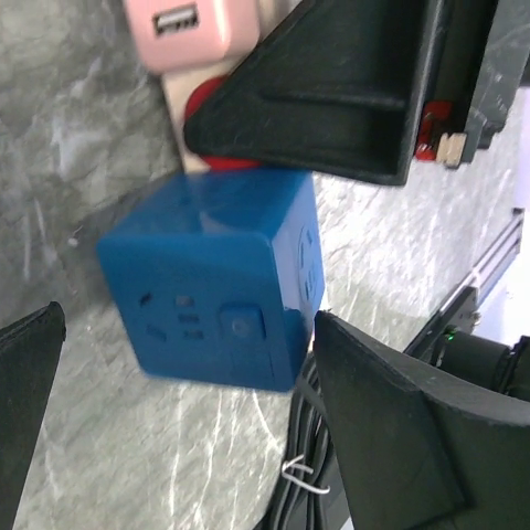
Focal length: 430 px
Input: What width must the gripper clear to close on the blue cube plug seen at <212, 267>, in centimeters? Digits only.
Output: 7.9
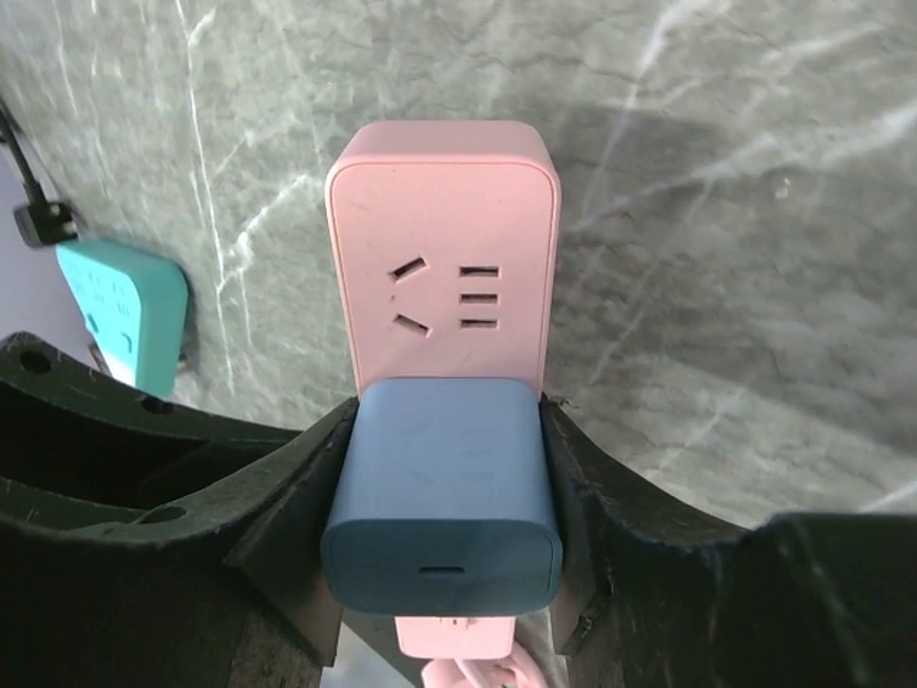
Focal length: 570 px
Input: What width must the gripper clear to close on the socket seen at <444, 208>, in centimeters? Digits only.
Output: 4.3
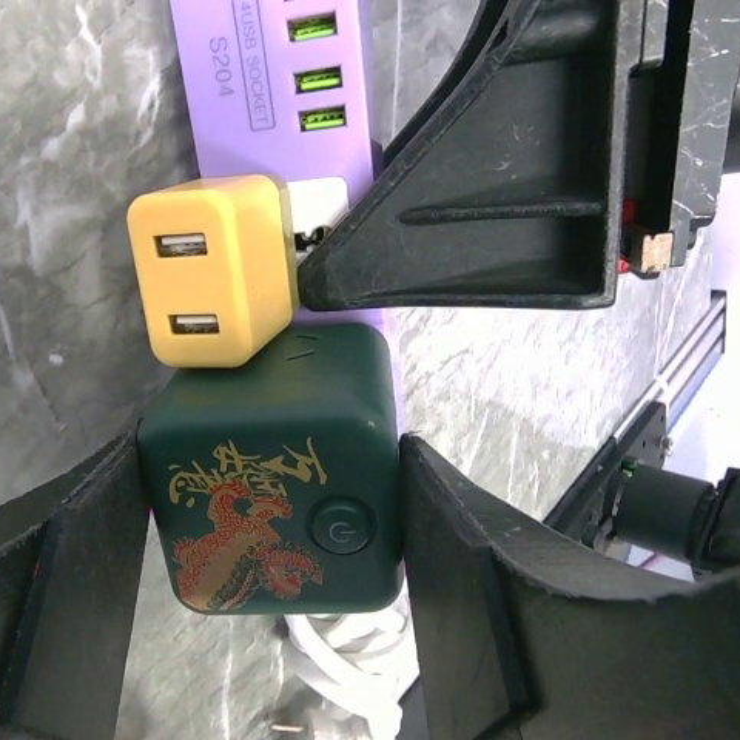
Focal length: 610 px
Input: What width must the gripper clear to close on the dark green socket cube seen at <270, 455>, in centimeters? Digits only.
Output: 5.4
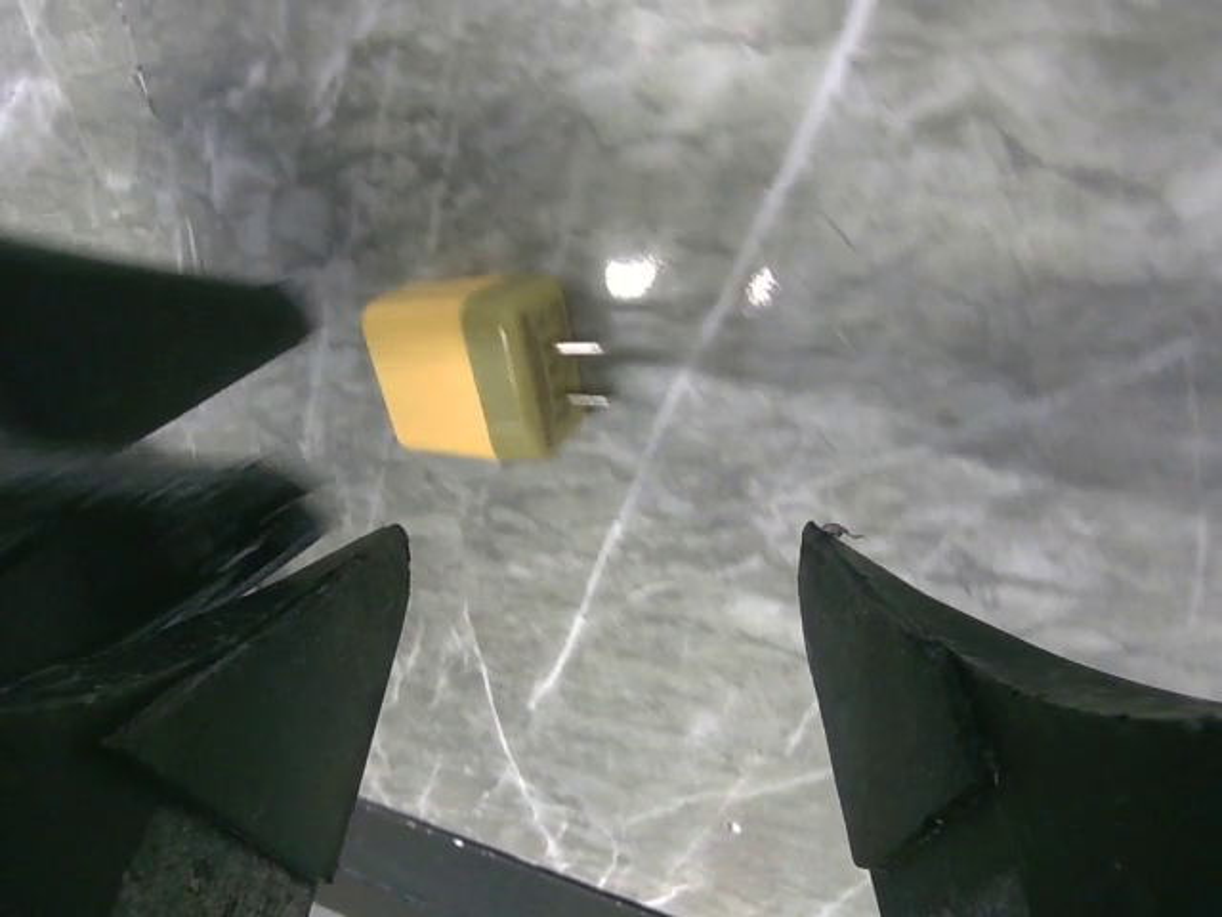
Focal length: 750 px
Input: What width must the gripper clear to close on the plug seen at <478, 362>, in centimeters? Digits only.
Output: 5.0
